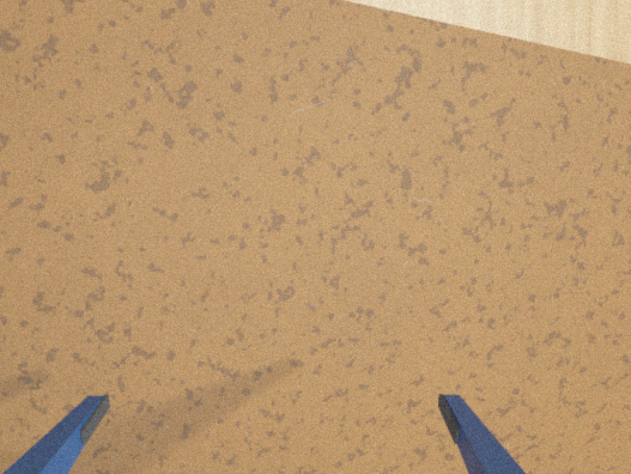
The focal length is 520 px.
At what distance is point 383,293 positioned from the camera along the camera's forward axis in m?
0.208

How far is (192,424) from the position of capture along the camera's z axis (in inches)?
7.89

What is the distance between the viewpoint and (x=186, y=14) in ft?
0.550

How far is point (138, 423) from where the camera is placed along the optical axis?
0.195m

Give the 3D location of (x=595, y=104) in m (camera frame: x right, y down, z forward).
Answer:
(0.112, -0.053, 0.213)

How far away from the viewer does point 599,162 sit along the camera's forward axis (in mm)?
219

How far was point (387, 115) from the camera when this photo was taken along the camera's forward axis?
19.2cm

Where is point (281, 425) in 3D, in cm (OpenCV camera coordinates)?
(-1.4, 7.7, 21.0)

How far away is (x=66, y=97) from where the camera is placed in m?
0.164

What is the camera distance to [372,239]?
0.202 meters

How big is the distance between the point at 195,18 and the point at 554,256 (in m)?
0.171

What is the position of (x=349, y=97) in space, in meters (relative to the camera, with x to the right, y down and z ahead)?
(0.012, -0.050, 0.187)

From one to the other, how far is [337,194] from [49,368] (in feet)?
0.397

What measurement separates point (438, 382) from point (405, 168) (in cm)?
9.4

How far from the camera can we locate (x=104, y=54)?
0.539ft
